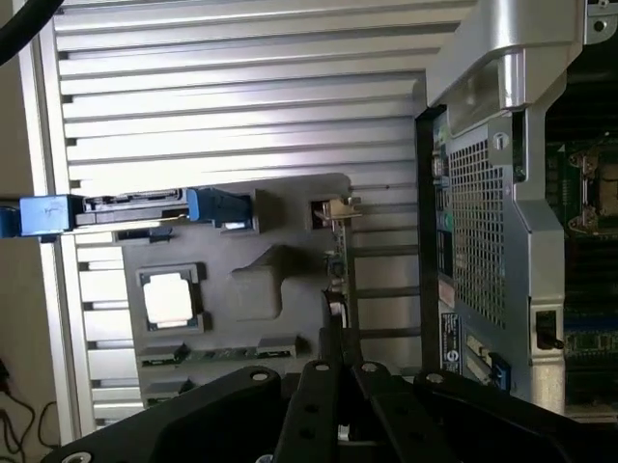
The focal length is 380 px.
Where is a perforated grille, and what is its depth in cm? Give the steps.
Position in the image: (475, 178)
Opposite edges: (475, 144), (481, 314)
Apparent size = sqrt((481 - 475)**2 + (314 - 144)**2) = 170 px
Real size ~ 11.0 cm
Distance = focal length * real size / apparent size = 380 * 11.0 / 170 = 24.6 cm
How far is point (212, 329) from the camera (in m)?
0.361
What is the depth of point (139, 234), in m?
0.327
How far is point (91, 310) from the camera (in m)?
0.374
